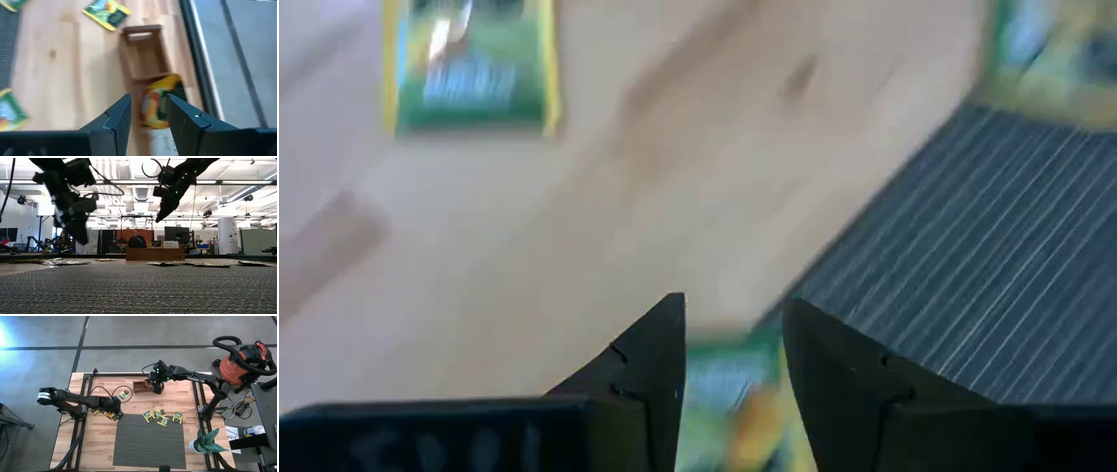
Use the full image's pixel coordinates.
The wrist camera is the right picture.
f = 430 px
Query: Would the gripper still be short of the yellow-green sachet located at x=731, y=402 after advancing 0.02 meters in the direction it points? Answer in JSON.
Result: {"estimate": true}
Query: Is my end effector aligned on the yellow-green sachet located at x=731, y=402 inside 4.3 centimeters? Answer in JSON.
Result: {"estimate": false}
